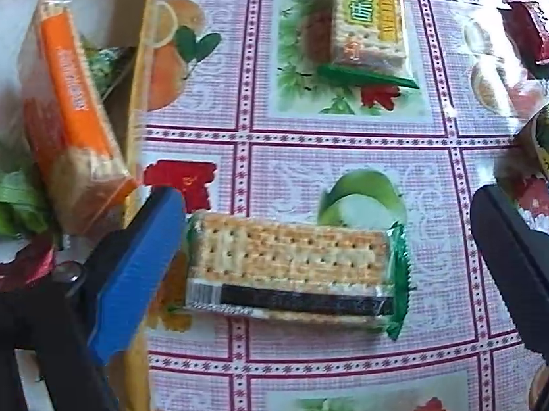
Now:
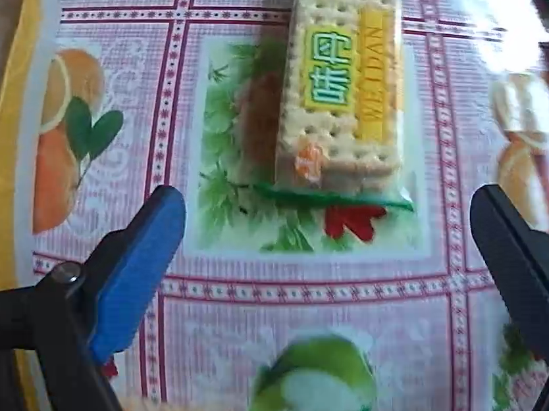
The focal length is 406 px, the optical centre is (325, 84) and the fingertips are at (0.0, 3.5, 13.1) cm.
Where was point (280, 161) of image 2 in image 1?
[334, 49]
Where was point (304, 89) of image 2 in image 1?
[346, 13]
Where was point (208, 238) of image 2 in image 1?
[285, 105]
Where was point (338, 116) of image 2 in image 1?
[367, 27]
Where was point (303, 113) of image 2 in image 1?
[346, 25]
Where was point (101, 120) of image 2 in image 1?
[204, 38]
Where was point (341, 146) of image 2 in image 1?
[371, 43]
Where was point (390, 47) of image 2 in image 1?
out of view
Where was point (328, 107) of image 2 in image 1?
[361, 23]
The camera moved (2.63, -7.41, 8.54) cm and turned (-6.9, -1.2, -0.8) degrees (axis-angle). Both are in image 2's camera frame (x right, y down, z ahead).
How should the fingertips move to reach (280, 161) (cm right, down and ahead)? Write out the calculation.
In image 1: (334, 49)
Lens distortion: small
Without the rotation = (334, 49) rotated by (6.9, 1.2, 0.8) degrees = (344, -1)
Shift in y = -1 - 161 = -162 px
Pixels from centre = -1 - 84 = -85 px
Depth = (focal length · move down - pixels from centre · move ahead) / shift = (406 · (-7.41) - (-85) · 8.54) / (-162) = (-3008.46 - (-725.9)) / (-162) = -2282.56 / (-162) = 14.1 cm
Right of the camera = (x - centre x) · depth / focal length = (280 - 325) · 14.1 / 406 = -1.6 cm
Down from the camera = (y - centre y) · depth / focal length = (161 - 84) · 14.1 / 406 = 2.7 cm
Offset = (right, down, depth) - fingertips = (-1.6, 2.7, 14.1) - (0.0, 3.5, 13.1) = (-1.6, -0.8, 1.0) cm
Would closing now pinch that exact spot? maybe
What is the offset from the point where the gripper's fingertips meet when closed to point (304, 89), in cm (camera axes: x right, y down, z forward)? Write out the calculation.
In image 1: (346, 13)
Lens distortion: small
Without the rotation = (346, 13) rotated by (6.9, 1.2, 0.8) degrees = (357, -38)
Shift in y = -38 - 89 = -127 px
Pixels from centre = -38 - 84 = -122 px
Depth = (focal length · move down - pixels from centre · move ahead) / shift = (406 · (-7.41) - (-122) · 8.54) / (-127) = (-3008.46 - (-1041.88)) / (-127) = -1966.58 / (-127) = 15.5 cm
Right of the camera = (x - centre x) · depth / focal length = (304 - 325) · 15.5 / 406 = -0.8 cm
Down from the camera = (y - centre y) · depth / focal length = (89 - 84) · 15.5 / 406 = 0.2 cm
Offset = (right, down, depth) - fingertips = (-0.8, 0.2, 15.5) - (0.0, 3.5, 13.1) = (-0.8, -3.3, 2.4) cm
Would closing now pinch that exact spot? no
